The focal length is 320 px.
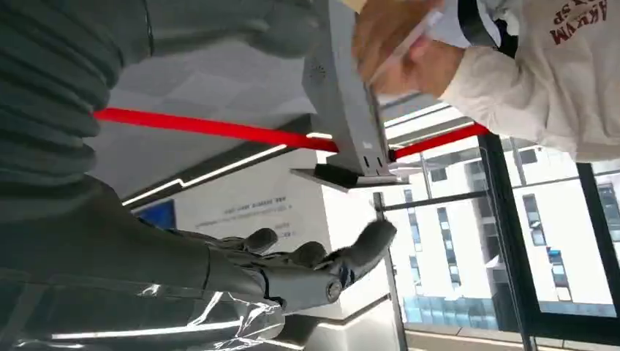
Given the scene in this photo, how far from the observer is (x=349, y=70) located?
1396mm

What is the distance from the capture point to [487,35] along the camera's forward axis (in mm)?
919
